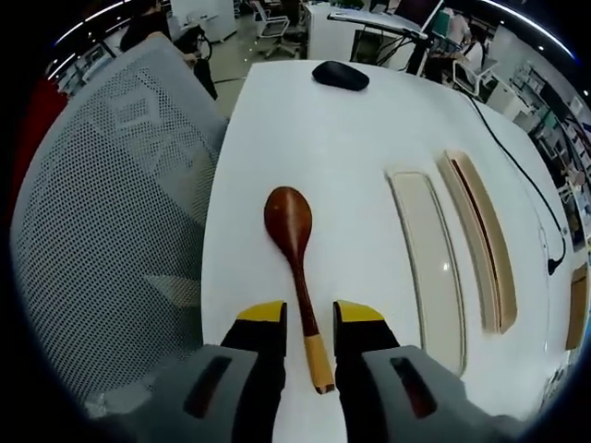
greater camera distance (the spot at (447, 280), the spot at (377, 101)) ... the spot at (377, 101)
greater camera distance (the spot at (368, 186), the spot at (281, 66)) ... the spot at (281, 66)
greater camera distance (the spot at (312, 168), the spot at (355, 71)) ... the spot at (355, 71)
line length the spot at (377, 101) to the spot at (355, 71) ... 7.3 centimeters
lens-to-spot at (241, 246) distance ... 16.0 centimeters
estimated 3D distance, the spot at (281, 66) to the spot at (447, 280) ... 45.0 centimeters
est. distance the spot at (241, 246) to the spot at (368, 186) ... 13.5 centimeters
